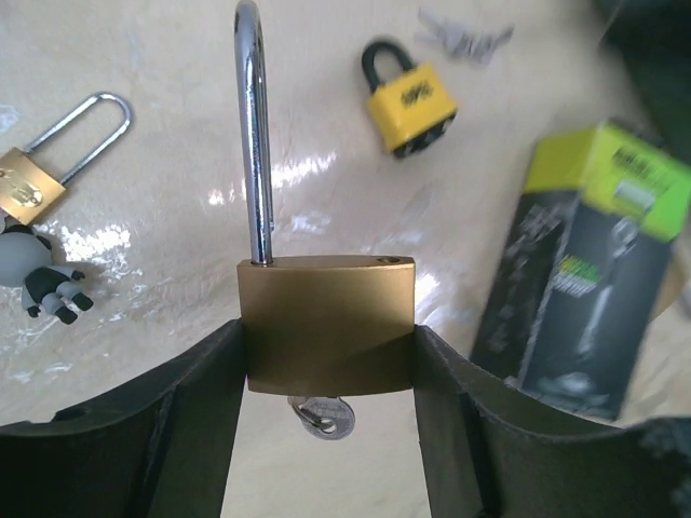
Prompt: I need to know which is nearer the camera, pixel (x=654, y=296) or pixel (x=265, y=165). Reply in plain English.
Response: Pixel (x=265, y=165) is nearer the lens.

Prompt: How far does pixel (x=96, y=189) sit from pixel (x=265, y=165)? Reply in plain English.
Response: Roughly 0.153m.

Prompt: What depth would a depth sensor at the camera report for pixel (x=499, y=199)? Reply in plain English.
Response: Roughly 0.304m from the viewpoint.

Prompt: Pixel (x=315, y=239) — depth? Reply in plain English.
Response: Looks like 0.265m.

